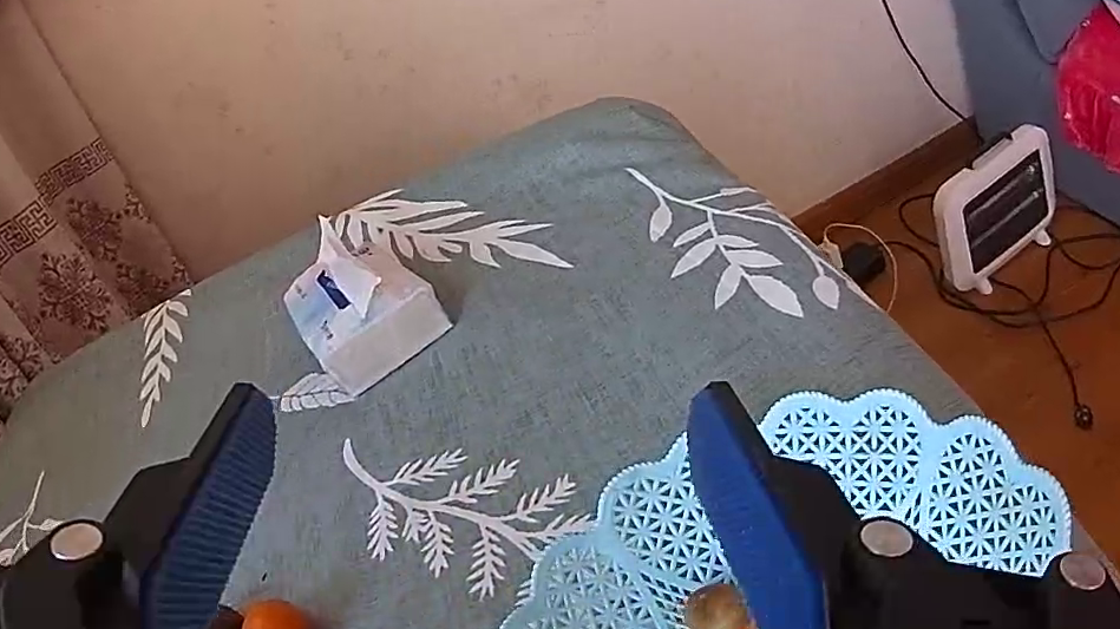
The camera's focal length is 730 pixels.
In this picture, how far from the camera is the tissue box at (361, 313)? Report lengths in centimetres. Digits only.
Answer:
50.0
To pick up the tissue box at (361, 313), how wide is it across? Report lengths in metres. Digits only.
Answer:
0.092
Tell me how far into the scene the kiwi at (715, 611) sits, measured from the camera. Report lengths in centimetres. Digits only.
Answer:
24.5
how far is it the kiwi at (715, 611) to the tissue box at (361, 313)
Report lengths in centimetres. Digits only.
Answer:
32.1
